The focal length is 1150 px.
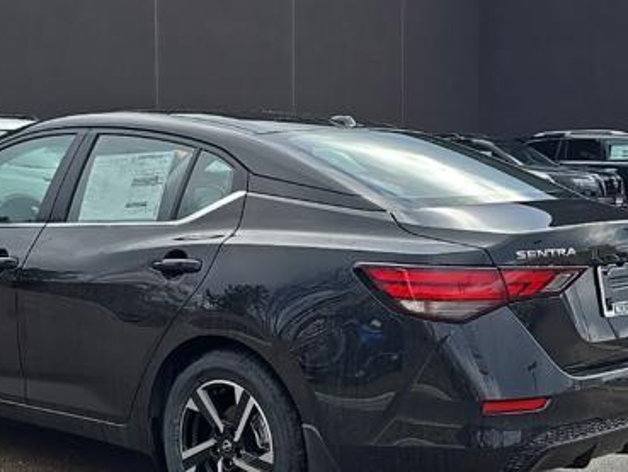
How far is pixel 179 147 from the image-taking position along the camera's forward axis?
15.1ft

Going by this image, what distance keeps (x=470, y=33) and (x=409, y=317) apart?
25.2 meters

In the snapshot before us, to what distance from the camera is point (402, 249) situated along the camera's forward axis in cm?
384

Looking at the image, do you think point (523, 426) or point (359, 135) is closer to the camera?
point (523, 426)

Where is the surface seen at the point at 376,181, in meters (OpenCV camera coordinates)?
(0.23, -0.20, 4.32)

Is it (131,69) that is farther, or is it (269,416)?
(131,69)

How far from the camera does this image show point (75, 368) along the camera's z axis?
4.63 m

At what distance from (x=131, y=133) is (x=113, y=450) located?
5.33ft

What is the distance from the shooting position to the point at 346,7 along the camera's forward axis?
965 inches

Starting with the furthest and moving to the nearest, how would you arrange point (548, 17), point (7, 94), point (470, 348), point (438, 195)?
point (548, 17) > point (7, 94) > point (438, 195) > point (470, 348)

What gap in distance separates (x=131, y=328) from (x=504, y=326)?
148cm

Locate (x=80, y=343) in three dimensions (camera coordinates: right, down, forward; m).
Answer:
(-0.95, 0.43, 4.60)

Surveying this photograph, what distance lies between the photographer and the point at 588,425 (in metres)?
3.89

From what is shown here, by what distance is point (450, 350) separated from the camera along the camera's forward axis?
3.70 meters

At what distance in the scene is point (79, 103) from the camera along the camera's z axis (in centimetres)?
1942

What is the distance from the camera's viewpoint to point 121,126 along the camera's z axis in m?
4.86

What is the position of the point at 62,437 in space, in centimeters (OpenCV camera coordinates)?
(-127, 101, 568)

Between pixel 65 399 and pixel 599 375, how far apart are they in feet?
7.02

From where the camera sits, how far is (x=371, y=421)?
3819mm

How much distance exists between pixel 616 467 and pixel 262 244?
2.31 metres

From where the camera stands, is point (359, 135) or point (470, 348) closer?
point (470, 348)

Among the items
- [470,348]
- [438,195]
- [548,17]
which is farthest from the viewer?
[548,17]

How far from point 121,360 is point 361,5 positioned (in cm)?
2120
